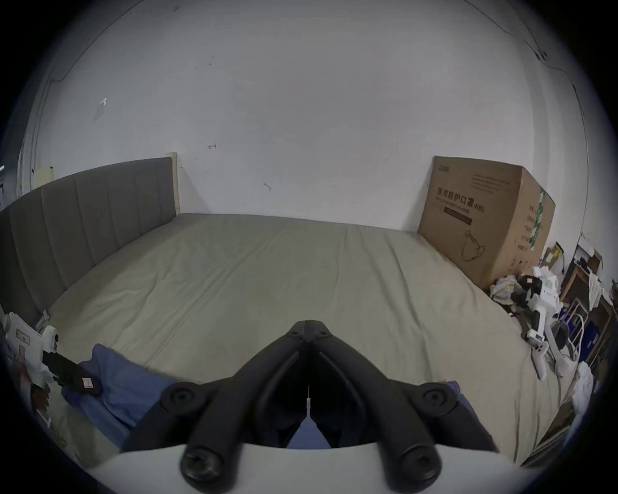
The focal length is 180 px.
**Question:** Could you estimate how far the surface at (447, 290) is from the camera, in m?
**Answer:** Roughly 0.470 m.

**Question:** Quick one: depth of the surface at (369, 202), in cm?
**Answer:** I'd estimate 94.4 cm.

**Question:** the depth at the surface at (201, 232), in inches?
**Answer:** Somewhere near 27.4 in.

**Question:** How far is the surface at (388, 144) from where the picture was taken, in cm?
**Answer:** Its depth is about 80.4 cm.

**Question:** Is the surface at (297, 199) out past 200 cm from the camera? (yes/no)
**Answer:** No

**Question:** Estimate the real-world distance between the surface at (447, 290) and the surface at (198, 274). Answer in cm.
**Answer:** It comes to 75.2 cm.

